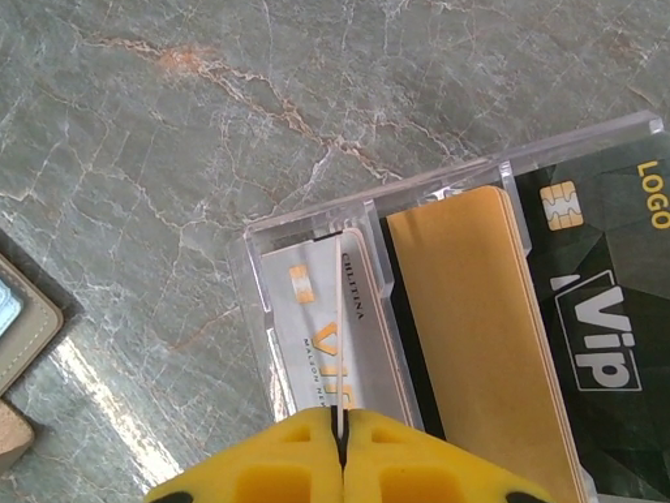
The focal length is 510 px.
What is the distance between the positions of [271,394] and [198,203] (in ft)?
0.23

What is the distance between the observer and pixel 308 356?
15.5 centimetres

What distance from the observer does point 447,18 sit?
0.570 ft

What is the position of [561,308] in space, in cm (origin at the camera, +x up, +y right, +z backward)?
(-1.4, 5.7, -12.8)

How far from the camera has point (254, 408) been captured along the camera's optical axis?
0.18 meters

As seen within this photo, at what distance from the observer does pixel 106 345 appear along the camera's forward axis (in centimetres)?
18.3

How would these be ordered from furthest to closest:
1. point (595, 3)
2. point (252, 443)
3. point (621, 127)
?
point (595, 3) → point (621, 127) → point (252, 443)

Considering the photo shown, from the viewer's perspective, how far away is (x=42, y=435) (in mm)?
185

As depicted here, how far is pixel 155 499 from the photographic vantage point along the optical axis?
0.207ft

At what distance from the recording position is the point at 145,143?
181 millimetres

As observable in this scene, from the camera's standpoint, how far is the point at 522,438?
0.403ft

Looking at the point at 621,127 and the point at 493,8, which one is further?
the point at 493,8

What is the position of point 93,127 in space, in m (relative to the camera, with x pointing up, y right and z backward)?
(0.044, -0.086, -0.182)

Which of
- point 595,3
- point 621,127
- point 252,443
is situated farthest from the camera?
point 595,3

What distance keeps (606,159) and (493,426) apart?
7.0 centimetres

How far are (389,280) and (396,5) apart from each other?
0.338 feet

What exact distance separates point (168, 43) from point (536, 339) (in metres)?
0.15

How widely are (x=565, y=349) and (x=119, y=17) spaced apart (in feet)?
0.59

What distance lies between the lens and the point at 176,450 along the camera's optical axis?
0.18m

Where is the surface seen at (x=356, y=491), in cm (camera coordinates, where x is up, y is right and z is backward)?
(-3.0, 0.3, -6.4)

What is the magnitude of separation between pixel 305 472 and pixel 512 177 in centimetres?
8.4

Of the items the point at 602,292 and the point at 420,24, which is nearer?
the point at 602,292

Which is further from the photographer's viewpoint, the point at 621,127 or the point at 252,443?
the point at 621,127
